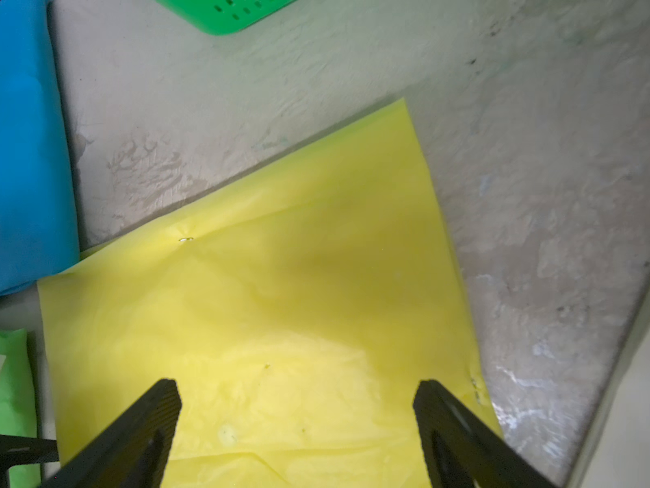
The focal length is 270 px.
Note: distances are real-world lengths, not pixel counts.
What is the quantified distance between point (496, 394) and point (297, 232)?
0.124 m

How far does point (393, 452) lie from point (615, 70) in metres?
0.192

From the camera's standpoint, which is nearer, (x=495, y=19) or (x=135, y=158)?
(x=495, y=19)

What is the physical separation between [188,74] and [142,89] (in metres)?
0.043

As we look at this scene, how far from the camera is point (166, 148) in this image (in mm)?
188

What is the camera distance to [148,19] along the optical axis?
192 mm

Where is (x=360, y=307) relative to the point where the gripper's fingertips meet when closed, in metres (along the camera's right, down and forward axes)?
(0.028, -0.018, 0.055)

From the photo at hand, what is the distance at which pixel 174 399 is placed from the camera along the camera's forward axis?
9.0cm

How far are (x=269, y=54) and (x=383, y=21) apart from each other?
0.225 feet

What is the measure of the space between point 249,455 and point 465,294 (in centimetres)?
15.1

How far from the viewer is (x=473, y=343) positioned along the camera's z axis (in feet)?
0.471

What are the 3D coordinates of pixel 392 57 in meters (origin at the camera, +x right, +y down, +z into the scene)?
(0.035, -0.094, 0.151)

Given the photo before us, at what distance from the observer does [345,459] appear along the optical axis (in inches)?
5.96

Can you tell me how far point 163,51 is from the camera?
18.9 centimetres

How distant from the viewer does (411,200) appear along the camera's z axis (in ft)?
0.488

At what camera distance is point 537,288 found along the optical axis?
138 millimetres

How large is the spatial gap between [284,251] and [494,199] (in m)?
0.110

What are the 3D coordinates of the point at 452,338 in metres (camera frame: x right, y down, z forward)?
(0.062, 0.044, 0.145)

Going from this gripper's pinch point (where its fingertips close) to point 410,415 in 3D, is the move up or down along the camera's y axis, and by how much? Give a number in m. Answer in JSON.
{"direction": "down", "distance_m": 0.031}

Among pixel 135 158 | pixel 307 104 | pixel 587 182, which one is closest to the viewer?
pixel 587 182

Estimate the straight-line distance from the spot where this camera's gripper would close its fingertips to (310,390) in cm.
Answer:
6.6

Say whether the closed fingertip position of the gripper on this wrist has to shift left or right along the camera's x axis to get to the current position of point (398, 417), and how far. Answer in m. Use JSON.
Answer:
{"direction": "right", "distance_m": 0.047}

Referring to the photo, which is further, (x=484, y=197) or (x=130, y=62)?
(x=130, y=62)

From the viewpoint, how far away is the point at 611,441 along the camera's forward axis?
130mm

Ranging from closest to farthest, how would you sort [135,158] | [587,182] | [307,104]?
[587,182], [307,104], [135,158]

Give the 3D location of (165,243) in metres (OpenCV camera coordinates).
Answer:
(-0.113, 0.000, 0.182)

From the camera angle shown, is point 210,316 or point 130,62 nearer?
point 210,316
